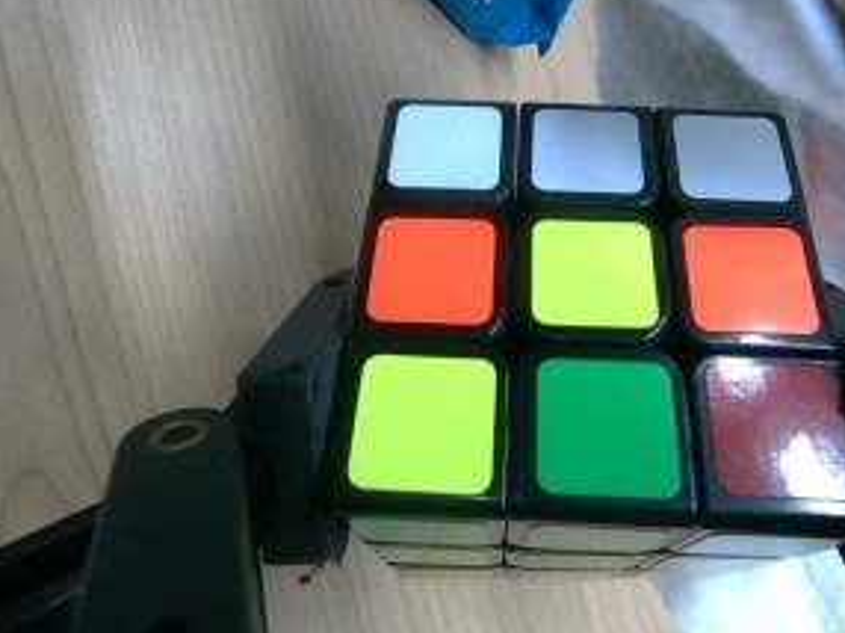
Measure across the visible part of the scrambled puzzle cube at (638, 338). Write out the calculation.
Physical size ~ 5.9 cm
Edge pixels: (350, 338), (831, 338)
Apparent size = 831 - 350 = 481 px
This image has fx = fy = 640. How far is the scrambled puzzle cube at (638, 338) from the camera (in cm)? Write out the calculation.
Distance from the camera = focal length * physical size / apparent size = 640 * 5.9 / 481 = 7.9 cm
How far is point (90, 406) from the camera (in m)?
0.114
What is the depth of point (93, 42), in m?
0.133
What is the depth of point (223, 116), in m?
0.156
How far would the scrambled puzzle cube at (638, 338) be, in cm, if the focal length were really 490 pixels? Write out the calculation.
Distance from the camera = focal length * physical size / apparent size = 490 * 5.9 / 481 = 6.0 cm
